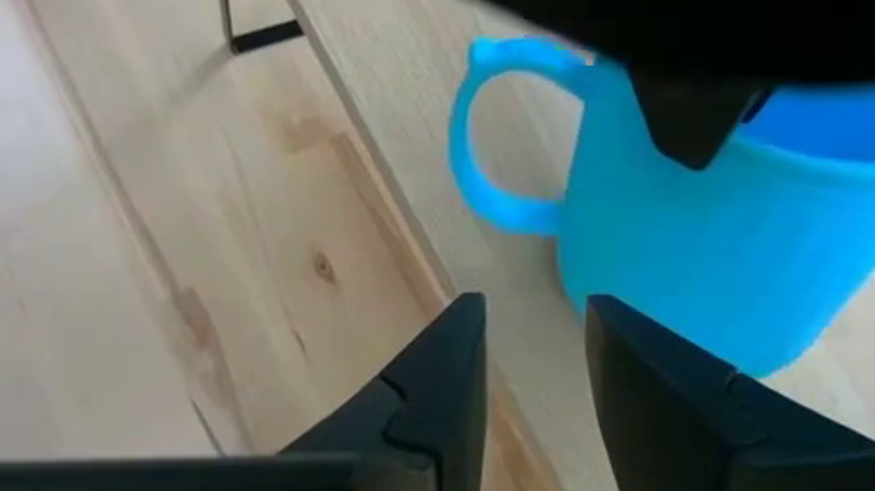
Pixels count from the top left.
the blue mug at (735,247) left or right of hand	right
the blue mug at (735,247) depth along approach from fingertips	39 mm
